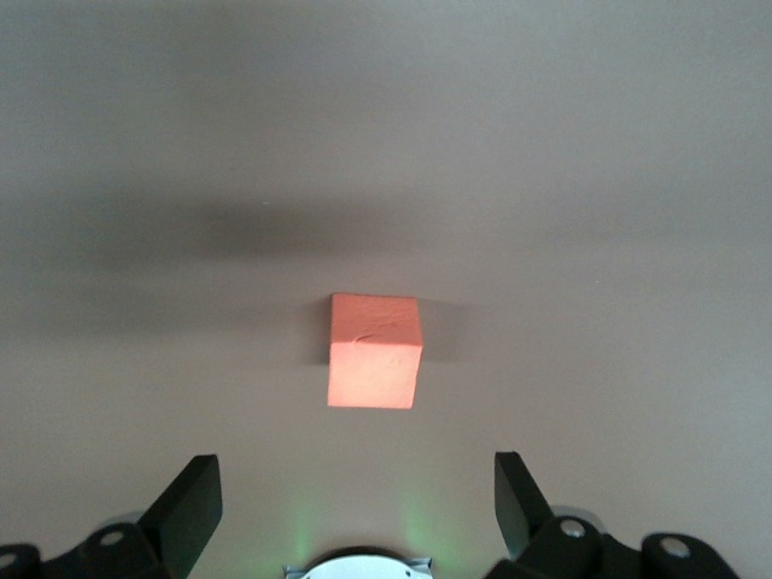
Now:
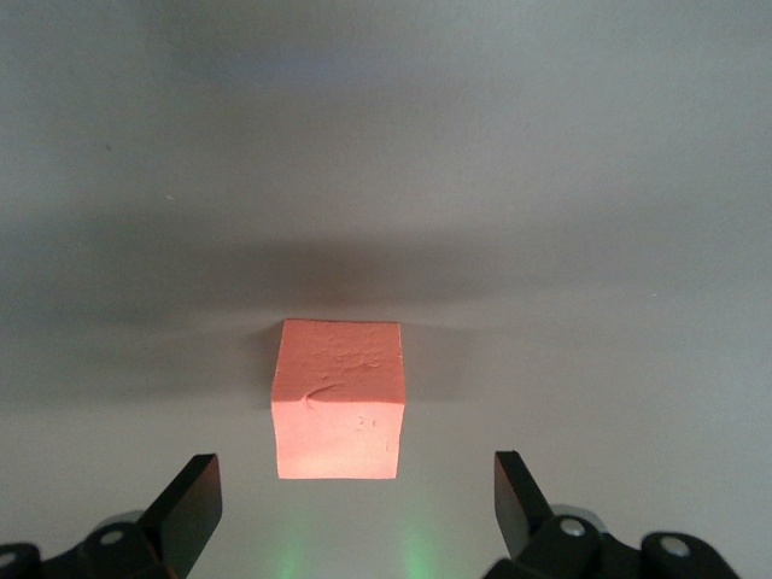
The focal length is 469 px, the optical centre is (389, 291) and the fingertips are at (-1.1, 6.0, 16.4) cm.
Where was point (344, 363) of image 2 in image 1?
[378, 322]
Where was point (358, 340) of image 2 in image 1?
[387, 308]
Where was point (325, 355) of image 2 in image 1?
[364, 316]
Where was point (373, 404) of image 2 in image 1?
[400, 347]
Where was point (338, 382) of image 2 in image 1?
[375, 332]
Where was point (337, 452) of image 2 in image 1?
[371, 384]
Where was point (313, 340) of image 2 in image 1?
[355, 307]
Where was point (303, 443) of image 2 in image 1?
[349, 375]
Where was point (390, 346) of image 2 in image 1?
[409, 312]
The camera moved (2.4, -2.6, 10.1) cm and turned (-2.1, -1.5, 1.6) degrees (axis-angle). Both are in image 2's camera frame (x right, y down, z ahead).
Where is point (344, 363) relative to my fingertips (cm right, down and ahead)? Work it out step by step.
In image 1: (378, 322)
Lens distortion: small
Without the rotation = (378, 322) rotated by (2.1, 1.5, -1.6) degrees = (391, 305)
Disparity in y = 305 − 363 = -58 px
Pixels from centre = 305 − 291 = 14 px
Depth = (focal length × move down − pixels from centre × move ahead) / disparity = (469 × (-2.6) − 14 × 10.1) / (-58) = (-1219.4 − 141.4) / (-58) = -1360.8 / (-58) = 23.5 cm
Right of the camera = (x − centre x) × depth / focal length = (344 − 389) × 23.5 / 469 = -2.3 cm
Down from the camera = (y − centre y) × depth / focal length = (363 − 291) × 23.5 / 469 = 3.6 cm
From the fingertips = (right, down, depth) − fingertips = (-2.3, 3.6, 23.5) − (-1.1, 6.0, 16.4) = (-1.2, -2.4, 7.1) cm
Between the fingers? no
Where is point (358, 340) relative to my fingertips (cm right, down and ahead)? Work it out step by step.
In image 1: (387, 308)
Lens distortion: small
Without the rotation = (387, 308) rotated by (2.1, 1.5, -1.6) degrees = (400, 291)
Disparity in y = 291 − 340 = -49 px
Pixels from centre = 291 − 291 = 0 px
Depth = (focal length × move down − pixels from centre × move ahead) / disparity = (469 × (-2.6) − 0 × 10.1) / (-49) = (-1219.4 − 0) / (-49) = -1219.4 / (-49) = 24.9 cm
Right of the camera = (x − centre x) × depth / focal length = (358 − 389) × 24.9 / 469 = -1.6 cm
Down from the camera = (y − centre y) × depth / focal length = (340 − 291) × 24.9 / 469 = 2.6 cm
From the fingertips = (right, down, depth) − fingertips = (-1.6, 2.6, 24.9) − (-1.1, 6.0, 16.4) = (-0.5, -3.4, 8.5) cm
Between the fingers? no
